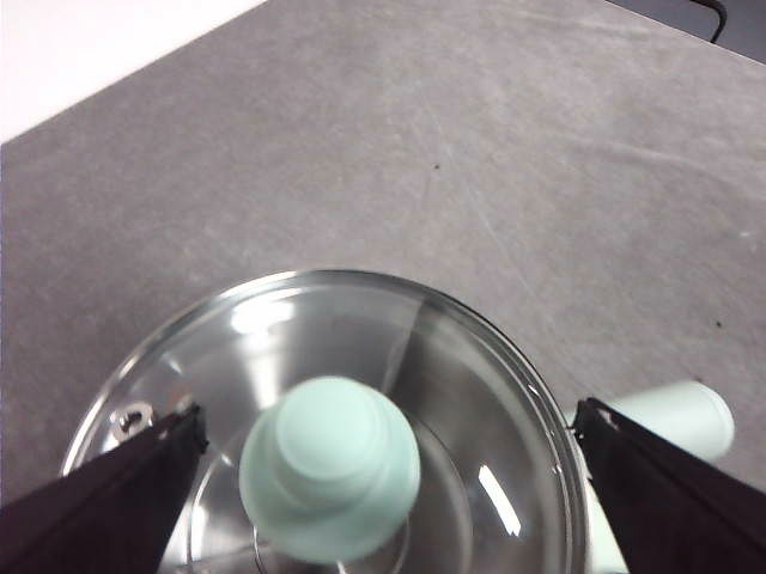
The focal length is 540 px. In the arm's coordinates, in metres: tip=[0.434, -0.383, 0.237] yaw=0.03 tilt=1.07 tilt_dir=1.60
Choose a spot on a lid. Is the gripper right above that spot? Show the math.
Lid: pixel (524, 483)
Where the gripper would land: (395, 459)
Offset right in the image: about 0.042 m
Offset up in the image: about 0.011 m (as if seen from straight overhead; perspective puts the point's pixel below the landing spot)
Image right, in the arm's axes = (cos(yaw), sin(yaw)) = (cos(0.03), sin(0.03)) = (1.000, 0.030)
Image up, in the arm's axes = (-sin(yaw), cos(yaw)) = (-0.030, 1.000)
Move = offset right * image right + offset up * image up = 0.042 * (1.000, 0.030) + 0.011 * (-0.030, 1.000) = (0.042, 0.012) m
Target = tip + move = (0.434, -0.383) + (0.042, 0.012) = (0.476, -0.371) m
Length of the move = sqrt(0.042^2 + 0.012^2) = 0.044 m
Lined up (within 0.02 m)? 0.044 >= 0.02, so no
